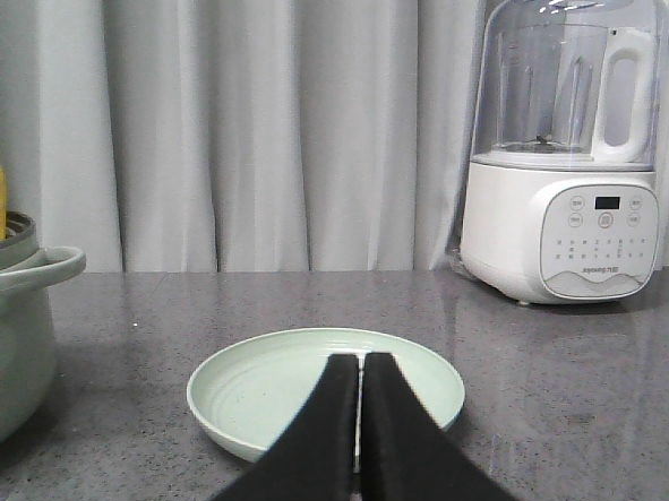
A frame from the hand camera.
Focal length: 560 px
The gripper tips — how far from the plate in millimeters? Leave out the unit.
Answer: 339
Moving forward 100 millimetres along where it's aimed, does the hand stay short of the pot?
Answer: yes
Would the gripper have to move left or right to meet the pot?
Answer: left
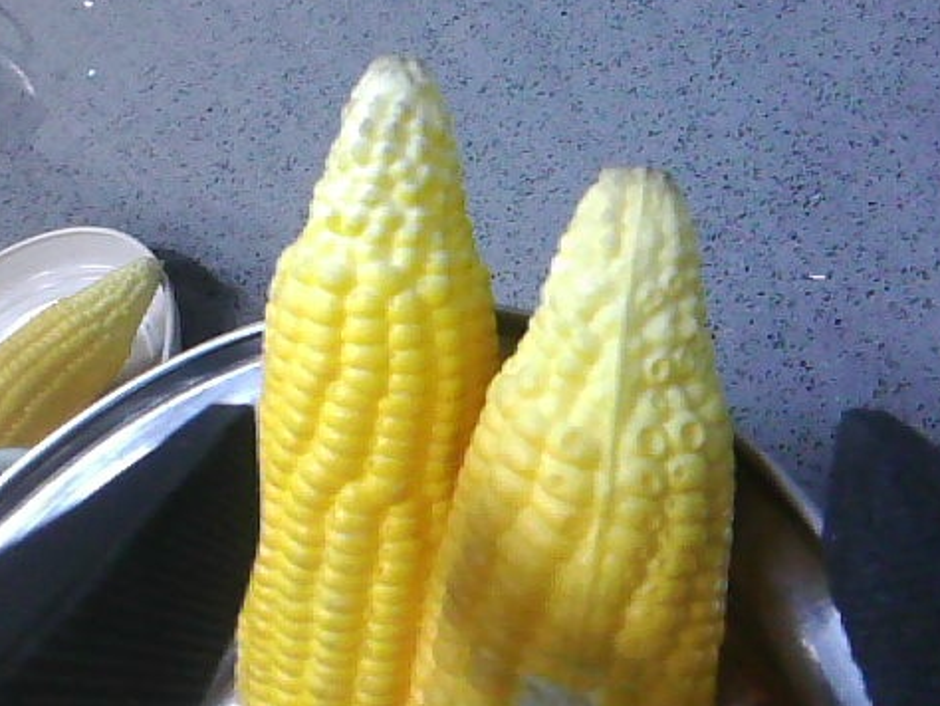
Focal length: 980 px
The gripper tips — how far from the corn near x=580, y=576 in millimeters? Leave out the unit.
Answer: 26
